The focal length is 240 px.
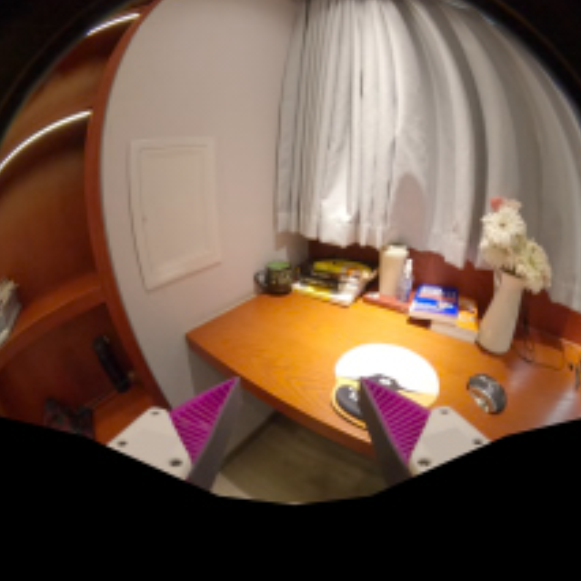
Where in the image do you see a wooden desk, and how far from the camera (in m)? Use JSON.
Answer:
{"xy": [276, 339], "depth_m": 0.591}

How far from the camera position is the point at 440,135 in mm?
489

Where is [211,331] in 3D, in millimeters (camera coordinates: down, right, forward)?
(114, -220, 632)

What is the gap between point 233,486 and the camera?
0.793 m

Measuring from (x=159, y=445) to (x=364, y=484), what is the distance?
3.834 feet

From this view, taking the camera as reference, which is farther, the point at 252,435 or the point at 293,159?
the point at 252,435

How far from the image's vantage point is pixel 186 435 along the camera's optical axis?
0.270 ft

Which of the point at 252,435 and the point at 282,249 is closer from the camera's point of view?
the point at 282,249

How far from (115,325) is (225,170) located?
496 millimetres

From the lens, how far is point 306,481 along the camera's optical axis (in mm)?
831

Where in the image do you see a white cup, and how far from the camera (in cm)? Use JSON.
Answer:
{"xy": [394, 271], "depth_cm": 68.5}

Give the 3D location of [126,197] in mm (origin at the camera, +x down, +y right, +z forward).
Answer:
(-201, -359, 398)

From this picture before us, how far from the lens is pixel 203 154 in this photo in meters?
0.513

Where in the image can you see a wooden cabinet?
[45, 230]

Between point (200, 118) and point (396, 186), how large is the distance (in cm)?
55.9

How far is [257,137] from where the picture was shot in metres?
0.636

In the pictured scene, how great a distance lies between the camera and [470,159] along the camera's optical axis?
0.402 meters

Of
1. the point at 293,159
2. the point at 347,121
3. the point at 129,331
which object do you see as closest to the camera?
the point at 129,331

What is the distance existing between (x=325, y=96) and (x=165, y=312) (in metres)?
0.768

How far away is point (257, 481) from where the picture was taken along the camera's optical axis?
83.2 cm
